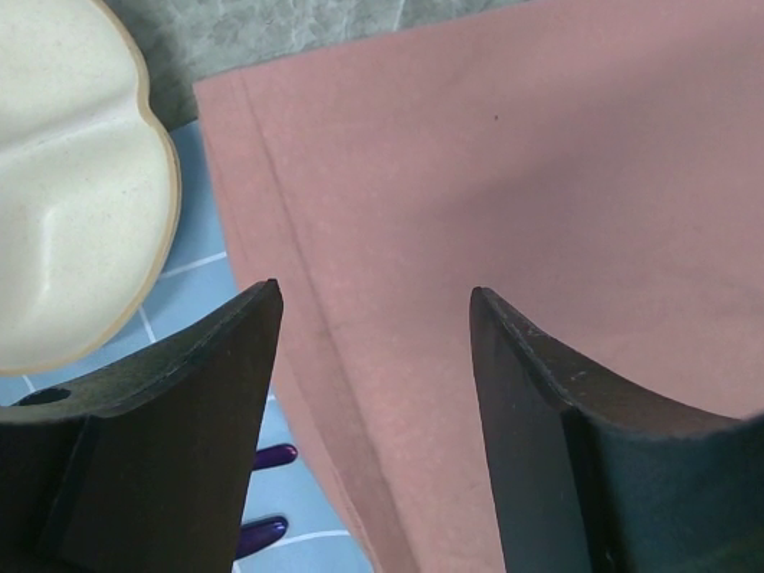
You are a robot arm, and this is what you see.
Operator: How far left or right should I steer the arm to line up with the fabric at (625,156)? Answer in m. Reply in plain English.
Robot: 0.119 meters right, roughly.
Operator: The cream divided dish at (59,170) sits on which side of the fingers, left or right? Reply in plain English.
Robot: It's left for the cream divided dish at (59,170).
